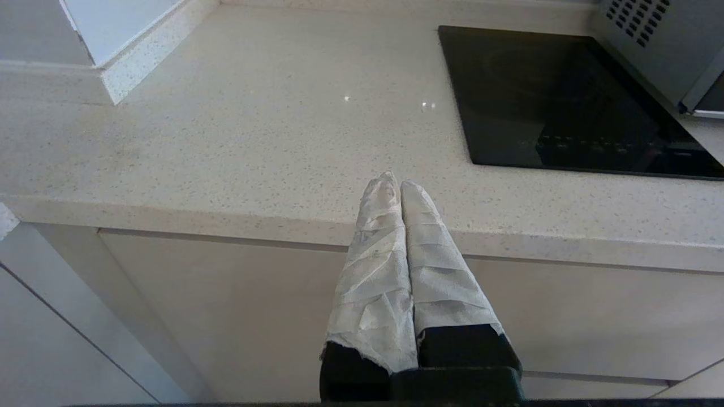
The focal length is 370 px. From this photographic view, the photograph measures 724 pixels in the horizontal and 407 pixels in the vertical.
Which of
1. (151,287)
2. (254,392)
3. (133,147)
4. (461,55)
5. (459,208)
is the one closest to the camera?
(459,208)

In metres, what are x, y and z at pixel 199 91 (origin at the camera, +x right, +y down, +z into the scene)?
(-0.231, -0.166, 0.525)

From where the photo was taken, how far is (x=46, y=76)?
1.576 feet

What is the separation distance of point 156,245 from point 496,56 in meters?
0.596

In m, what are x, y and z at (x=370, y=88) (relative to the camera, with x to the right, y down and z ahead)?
(0.015, -0.176, 0.545)

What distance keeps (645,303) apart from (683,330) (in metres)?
0.102

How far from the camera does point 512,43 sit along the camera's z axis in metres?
0.663

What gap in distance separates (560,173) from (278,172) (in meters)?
0.326

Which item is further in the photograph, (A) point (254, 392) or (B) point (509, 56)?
(A) point (254, 392)

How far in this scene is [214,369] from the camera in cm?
74.2

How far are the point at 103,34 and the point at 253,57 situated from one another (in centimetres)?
20.4

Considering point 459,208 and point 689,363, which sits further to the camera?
point 689,363

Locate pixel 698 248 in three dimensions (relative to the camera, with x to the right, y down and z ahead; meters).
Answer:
(0.337, 0.042, 0.356)

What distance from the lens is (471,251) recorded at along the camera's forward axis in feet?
1.245

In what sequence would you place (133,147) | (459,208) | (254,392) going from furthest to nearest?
(254,392), (133,147), (459,208)

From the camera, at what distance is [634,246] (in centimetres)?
36.0

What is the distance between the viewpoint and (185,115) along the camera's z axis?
0.486 meters

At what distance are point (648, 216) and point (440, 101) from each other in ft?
0.948

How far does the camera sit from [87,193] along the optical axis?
0.394 metres

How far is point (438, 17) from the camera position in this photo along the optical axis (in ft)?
2.432

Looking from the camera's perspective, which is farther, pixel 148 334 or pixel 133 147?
pixel 148 334

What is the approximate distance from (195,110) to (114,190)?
0.155 m

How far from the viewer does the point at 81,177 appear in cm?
40.8
